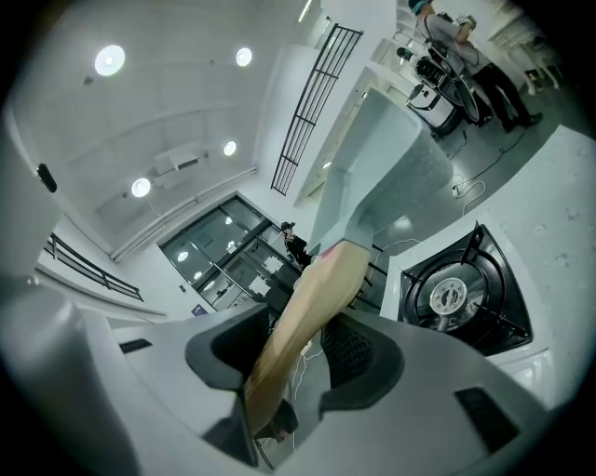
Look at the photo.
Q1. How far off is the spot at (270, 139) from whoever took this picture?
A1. 4.79 meters

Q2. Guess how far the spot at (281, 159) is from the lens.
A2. 5.06 meters

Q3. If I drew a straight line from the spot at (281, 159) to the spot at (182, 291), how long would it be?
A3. 5.52 meters

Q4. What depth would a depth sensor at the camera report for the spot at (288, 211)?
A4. 5.82 meters

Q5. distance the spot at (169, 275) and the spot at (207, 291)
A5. 1.19 meters

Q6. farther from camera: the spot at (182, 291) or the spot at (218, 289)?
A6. the spot at (218, 289)

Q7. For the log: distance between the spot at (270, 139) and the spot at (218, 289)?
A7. 5.59 meters

